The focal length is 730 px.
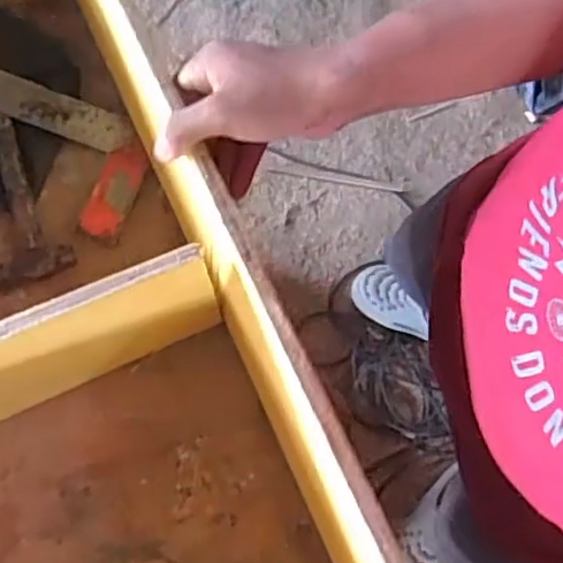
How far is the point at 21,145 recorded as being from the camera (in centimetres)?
71.1

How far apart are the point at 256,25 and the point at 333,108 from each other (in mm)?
1383

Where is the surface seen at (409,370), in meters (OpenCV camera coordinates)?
(0.267, 0.179, 1.518)

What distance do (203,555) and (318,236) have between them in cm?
103.5

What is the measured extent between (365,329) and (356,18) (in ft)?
2.611

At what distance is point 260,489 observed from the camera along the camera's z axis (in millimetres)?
646

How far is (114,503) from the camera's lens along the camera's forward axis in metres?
0.644

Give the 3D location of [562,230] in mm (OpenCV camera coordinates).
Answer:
(136, -25, 344)

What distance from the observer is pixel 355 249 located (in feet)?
5.230

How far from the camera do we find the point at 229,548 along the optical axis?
0.636 metres

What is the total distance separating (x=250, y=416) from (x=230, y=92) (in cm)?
32.0

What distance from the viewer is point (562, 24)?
43.3cm

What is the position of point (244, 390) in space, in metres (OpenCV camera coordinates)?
(-0.031, 0.096, 0.678)

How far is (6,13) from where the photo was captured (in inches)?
29.04

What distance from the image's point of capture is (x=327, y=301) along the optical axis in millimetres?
1568

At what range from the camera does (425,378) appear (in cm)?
151.2
